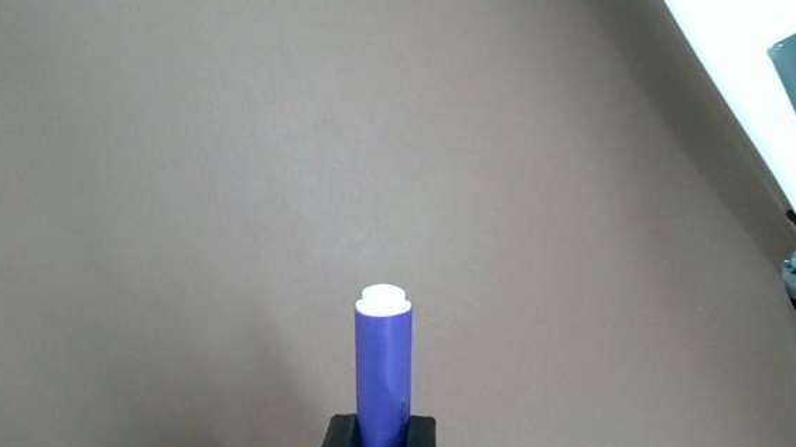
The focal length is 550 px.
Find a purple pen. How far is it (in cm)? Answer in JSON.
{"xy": [381, 309], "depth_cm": 14.3}
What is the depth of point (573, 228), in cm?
41.1
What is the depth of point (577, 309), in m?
0.408
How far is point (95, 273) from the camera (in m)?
0.341
